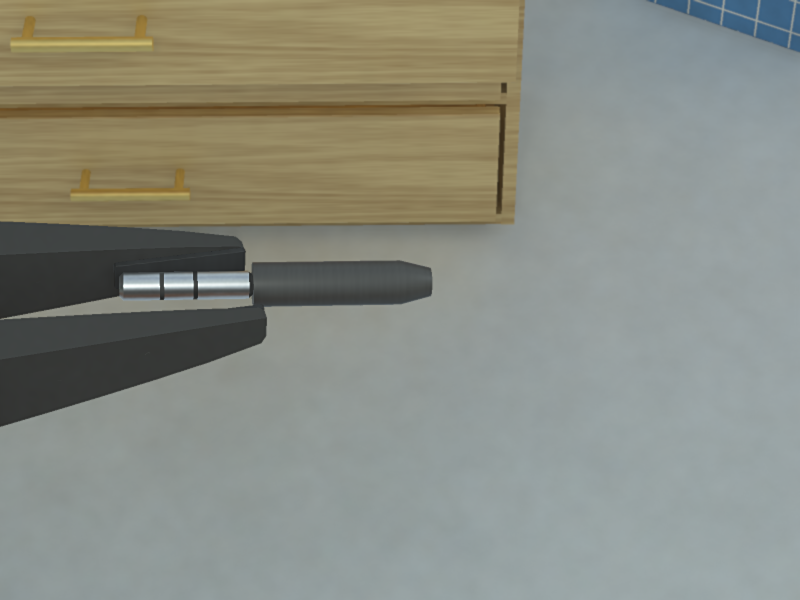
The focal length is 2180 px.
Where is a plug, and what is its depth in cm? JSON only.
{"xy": [289, 284], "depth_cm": 49.0}
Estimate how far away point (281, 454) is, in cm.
174.5
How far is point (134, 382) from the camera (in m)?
0.476
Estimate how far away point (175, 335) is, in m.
0.472
